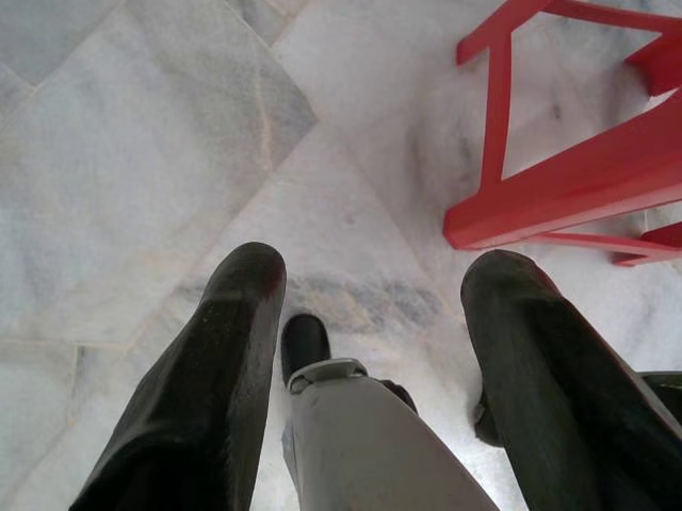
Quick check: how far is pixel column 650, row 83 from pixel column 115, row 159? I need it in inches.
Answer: About 34.7 in apart.
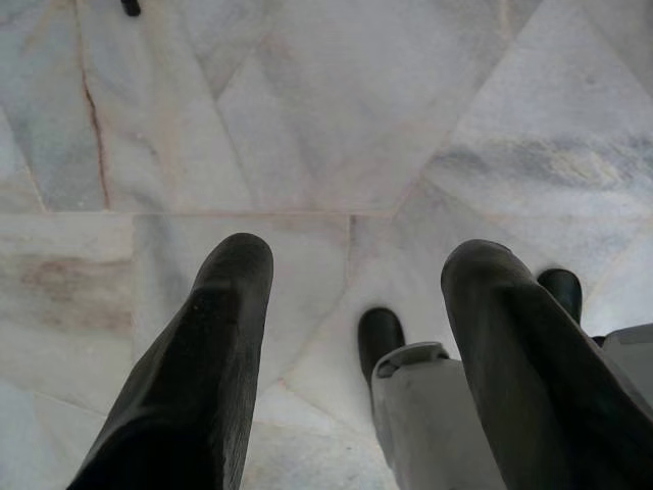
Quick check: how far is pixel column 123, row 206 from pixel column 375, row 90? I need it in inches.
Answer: About 17.5 in apart.
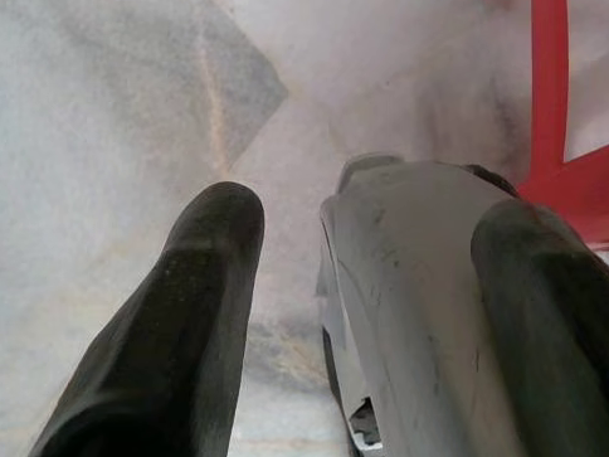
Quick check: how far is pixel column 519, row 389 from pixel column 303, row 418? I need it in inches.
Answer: About 19.3 in apart.
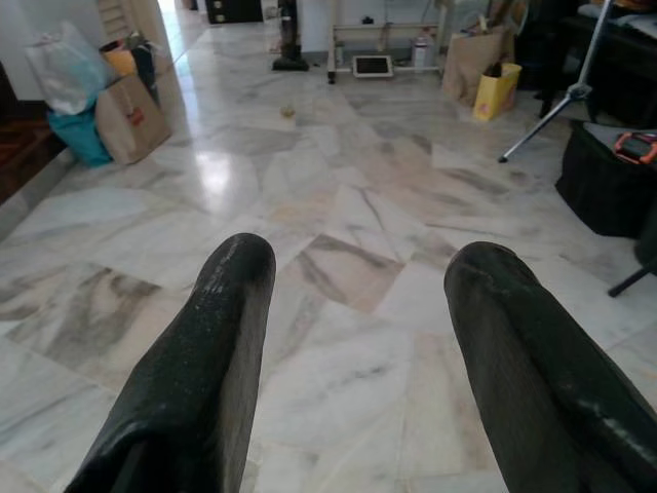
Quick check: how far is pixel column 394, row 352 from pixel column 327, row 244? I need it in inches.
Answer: About 18.4 in apart.
